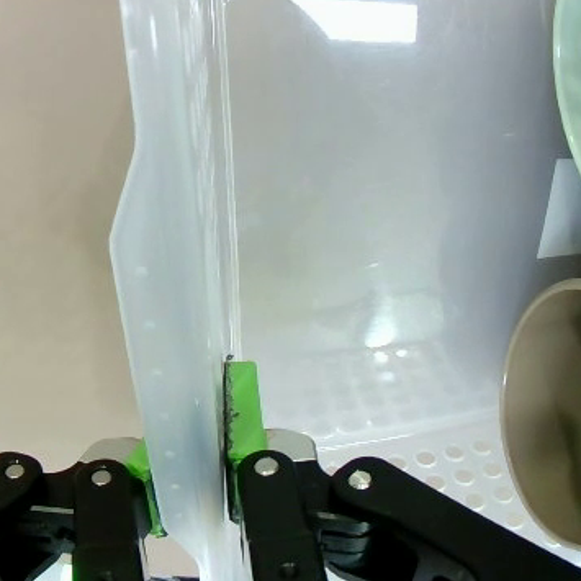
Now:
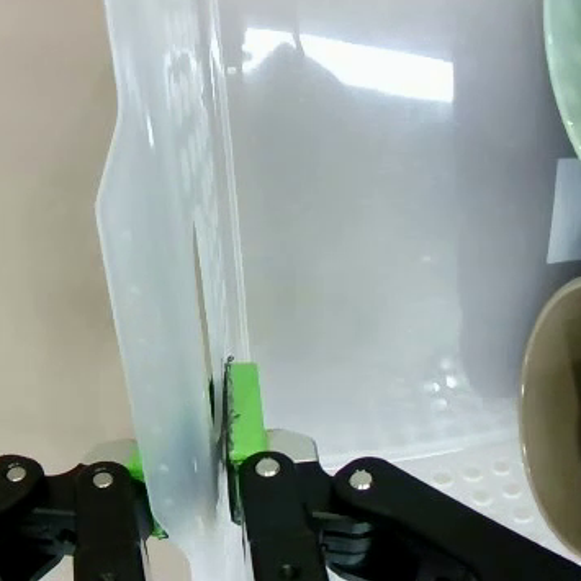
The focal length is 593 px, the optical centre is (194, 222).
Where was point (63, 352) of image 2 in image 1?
out of view
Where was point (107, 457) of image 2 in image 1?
on the gripper
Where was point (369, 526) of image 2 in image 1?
on the gripper
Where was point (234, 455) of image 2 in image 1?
on the gripper
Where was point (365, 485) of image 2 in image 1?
on the gripper
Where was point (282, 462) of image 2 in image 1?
on the gripper
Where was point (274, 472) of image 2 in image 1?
on the gripper
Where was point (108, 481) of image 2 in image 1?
on the gripper
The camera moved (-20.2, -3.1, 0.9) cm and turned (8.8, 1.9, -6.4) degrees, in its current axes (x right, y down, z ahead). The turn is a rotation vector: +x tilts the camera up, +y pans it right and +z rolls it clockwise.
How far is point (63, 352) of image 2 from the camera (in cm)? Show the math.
In image 1: out of view, so can't triangulate
Depth: about 20.8 cm
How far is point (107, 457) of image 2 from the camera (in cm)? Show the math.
In image 1: it moves with the camera, so can't triangulate
Depth: about 11.6 cm
